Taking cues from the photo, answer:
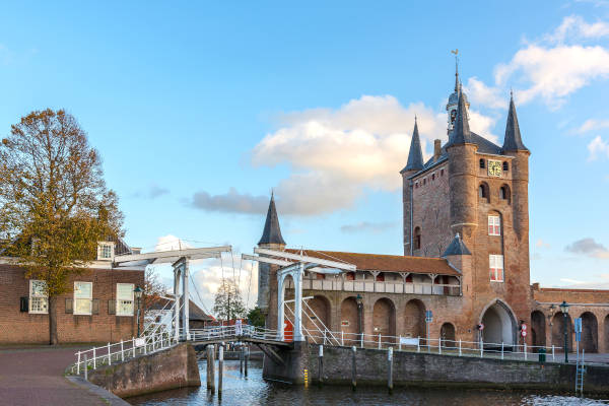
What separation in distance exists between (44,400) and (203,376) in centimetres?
2707

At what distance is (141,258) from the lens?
1268 inches

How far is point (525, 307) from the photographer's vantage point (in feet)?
160

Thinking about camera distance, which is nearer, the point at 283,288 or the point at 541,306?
the point at 283,288

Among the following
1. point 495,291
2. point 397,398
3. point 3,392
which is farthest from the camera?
point 495,291

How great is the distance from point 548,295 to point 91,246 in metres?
35.8

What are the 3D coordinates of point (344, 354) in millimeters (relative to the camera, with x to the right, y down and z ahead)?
(2197, 8317, 34750)

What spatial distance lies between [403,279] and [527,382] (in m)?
12.2

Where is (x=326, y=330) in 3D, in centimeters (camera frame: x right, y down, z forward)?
(131, 765, 3809)

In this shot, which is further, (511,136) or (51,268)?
(511,136)

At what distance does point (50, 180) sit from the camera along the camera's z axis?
3366cm

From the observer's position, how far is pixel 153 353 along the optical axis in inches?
1115

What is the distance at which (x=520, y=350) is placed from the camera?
47.4m

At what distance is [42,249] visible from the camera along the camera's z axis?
3247 cm

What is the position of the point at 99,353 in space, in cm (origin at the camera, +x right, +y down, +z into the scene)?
(-938, 691, 2906)

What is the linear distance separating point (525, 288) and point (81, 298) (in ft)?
107

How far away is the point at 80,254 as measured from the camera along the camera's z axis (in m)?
33.6

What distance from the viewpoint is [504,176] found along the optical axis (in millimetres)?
50562

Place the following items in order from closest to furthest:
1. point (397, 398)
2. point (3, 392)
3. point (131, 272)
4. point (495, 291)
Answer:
point (3, 392), point (397, 398), point (131, 272), point (495, 291)

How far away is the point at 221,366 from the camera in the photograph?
31.2 m

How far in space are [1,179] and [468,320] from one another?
1249 inches

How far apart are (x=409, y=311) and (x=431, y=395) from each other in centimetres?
1372

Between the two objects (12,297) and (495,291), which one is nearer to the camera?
(12,297)
